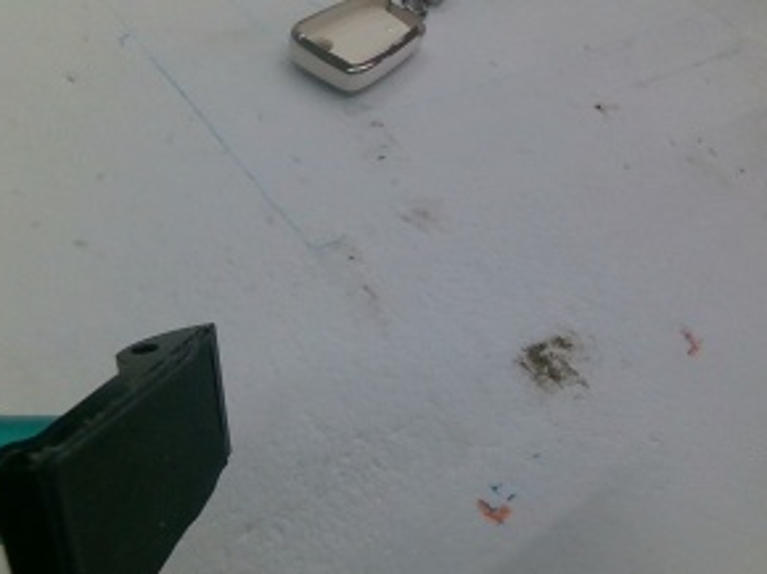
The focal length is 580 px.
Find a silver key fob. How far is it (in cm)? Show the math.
Location: (361, 41)
Endpoints: (292, 47), (416, 47)
Apparent span = 416 - 292 = 124 px
True span ~ 5.8 cm
Distance from the camera = focal length * true span / apparent span = 580 * 5.8 / 124 = 27.1 cm
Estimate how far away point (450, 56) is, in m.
0.287
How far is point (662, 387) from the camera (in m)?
0.192
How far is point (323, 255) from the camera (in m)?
0.199
